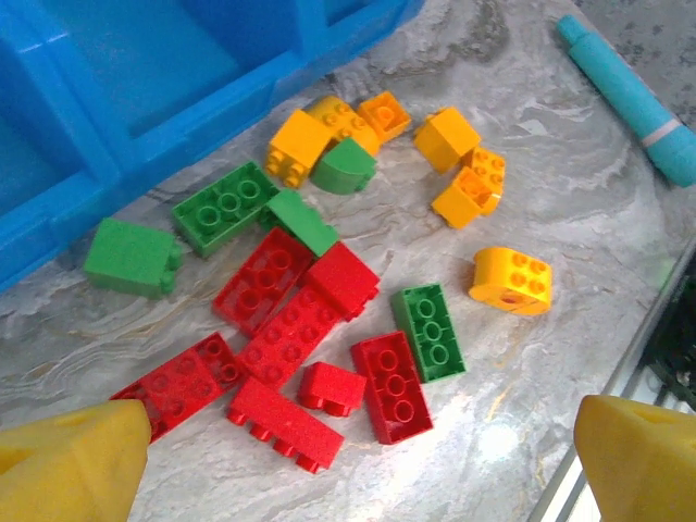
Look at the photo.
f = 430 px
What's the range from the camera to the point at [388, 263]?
About 32 cm
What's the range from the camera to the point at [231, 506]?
About 23 cm
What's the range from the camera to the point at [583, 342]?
About 36 cm
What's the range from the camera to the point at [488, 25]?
About 46 cm
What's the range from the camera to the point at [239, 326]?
About 26 cm
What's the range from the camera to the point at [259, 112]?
About 29 cm
